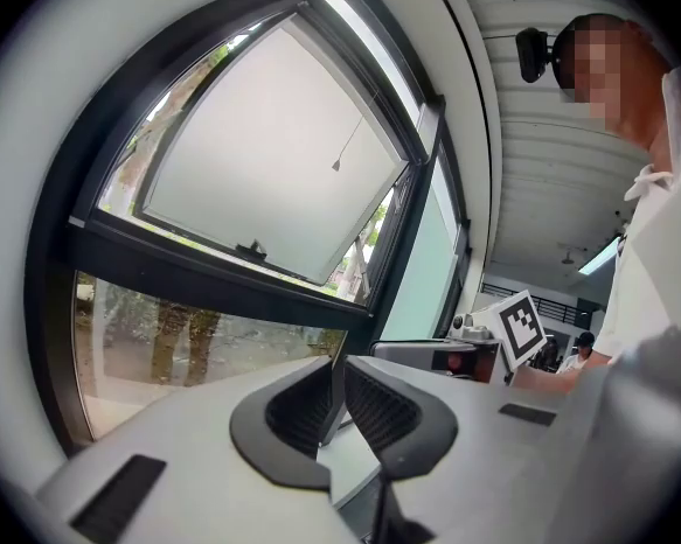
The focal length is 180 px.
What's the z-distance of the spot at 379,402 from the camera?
about 6.9 cm
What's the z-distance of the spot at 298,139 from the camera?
about 51.4 cm
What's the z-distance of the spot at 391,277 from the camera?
about 70.0 cm
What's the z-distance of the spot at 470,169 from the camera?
about 134.1 cm
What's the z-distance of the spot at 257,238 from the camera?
about 61.5 cm
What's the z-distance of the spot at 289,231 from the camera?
about 67.8 cm
